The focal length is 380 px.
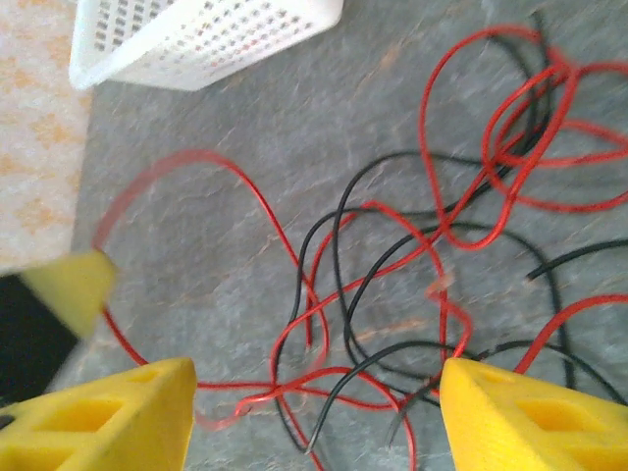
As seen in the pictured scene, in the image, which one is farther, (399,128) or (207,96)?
(207,96)

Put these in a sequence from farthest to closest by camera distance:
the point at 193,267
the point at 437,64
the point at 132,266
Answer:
the point at 132,266
the point at 193,267
the point at 437,64

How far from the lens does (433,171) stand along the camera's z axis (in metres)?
0.21

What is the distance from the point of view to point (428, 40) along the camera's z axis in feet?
0.76

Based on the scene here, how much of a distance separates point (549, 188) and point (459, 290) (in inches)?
2.55

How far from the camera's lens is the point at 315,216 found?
26.9cm

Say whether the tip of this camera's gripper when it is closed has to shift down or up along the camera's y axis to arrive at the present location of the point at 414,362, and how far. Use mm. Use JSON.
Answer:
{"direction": "down", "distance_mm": 36}

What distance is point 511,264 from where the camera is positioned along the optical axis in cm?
18.4

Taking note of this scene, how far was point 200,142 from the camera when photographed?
379 millimetres

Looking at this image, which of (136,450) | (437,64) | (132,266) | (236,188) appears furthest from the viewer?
(132,266)

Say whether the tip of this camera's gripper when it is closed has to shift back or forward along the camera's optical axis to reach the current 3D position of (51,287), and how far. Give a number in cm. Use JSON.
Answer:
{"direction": "forward", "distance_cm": 4.7}

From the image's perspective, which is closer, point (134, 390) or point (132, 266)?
point (134, 390)

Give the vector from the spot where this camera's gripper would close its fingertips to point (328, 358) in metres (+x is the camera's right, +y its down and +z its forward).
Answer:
(0.006, 0.046, 0.152)

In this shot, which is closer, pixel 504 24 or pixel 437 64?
pixel 504 24

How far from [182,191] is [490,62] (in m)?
0.30

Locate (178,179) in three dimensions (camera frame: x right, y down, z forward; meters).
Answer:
(-0.145, -0.055, 0.398)

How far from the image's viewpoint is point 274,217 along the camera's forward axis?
29.4 centimetres

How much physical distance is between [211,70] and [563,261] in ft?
0.98

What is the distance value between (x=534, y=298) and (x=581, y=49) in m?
0.12

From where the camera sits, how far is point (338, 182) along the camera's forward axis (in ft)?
0.85

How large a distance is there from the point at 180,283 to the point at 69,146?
1.476ft

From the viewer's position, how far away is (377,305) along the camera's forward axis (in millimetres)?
228

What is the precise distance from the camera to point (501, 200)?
19.1cm

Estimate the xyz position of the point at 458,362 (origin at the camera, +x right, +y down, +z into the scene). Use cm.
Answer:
(3.2, 2.9, 8.6)

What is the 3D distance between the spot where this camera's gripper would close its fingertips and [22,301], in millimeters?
113

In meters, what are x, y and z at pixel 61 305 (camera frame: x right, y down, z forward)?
(-0.095, 0.027, 0.141)

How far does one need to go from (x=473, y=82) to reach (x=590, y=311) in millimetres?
129
